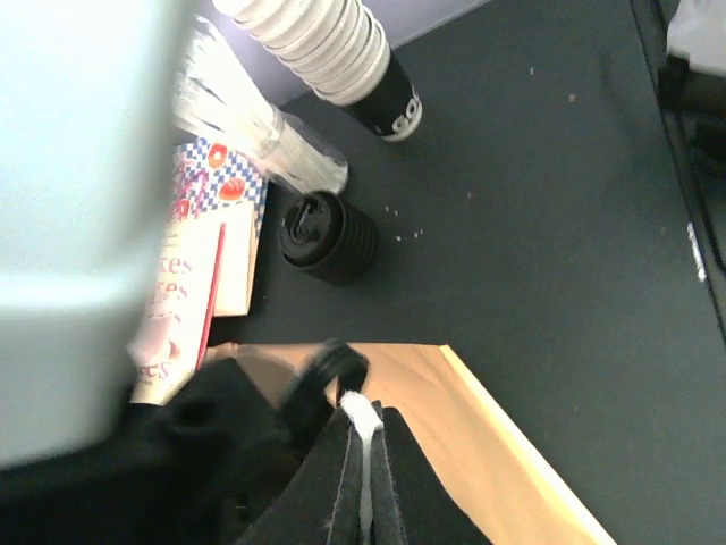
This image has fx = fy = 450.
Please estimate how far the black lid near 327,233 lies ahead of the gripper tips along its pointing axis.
~33.8 cm.
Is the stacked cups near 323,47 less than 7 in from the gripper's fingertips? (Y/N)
N.
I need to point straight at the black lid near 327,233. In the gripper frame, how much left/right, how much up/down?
Left by 4.2 cm, then down by 7.9 cm.
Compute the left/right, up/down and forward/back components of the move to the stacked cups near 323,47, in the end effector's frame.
Left by 4.1 cm, then up by 8.4 cm, then forward by 36.0 cm.
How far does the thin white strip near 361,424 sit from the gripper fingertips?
~1.7 cm.
